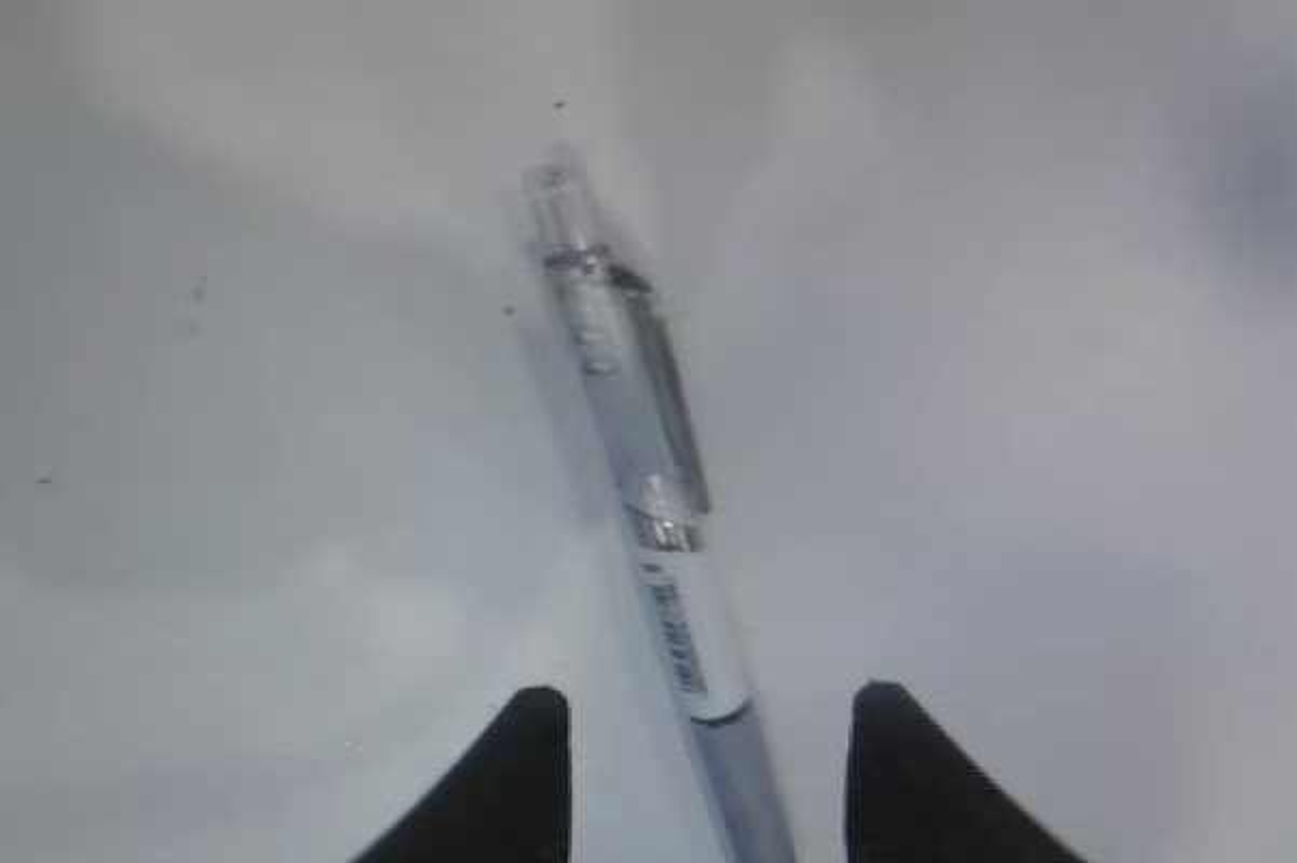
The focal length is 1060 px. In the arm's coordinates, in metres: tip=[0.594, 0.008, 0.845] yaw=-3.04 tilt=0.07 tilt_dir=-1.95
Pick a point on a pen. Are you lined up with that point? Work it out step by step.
Pen: at (607, 300)
Where the gripper would land: (695, 563)
Offset right in the image ≈ -0.014 m
Offset up in the image ≈ 0.044 m
Image right, in the arm's axes = (cos(yaw), sin(yaw)) = (cos(-3.04), sin(-3.04)) = (-0.995, -0.101)
Image up, in the arm's axes = (-sin(yaw), cos(yaw)) = (0.101, -0.995)
Move = offset right * image right + offset up * image up = -0.014 * (-0.995, -0.101) + 0.044 * (0.101, -0.995) = (0.018, -0.042) m
Goal = tip + move = (0.594, 0.008) + (0.018, -0.042) = (0.612, -0.034) m
Distance to move = sqrt(0.018^2 + (-0.042)^2) = 0.046 m
Lined up (within 0.02 m)? 0.046 >= 0.02, so no
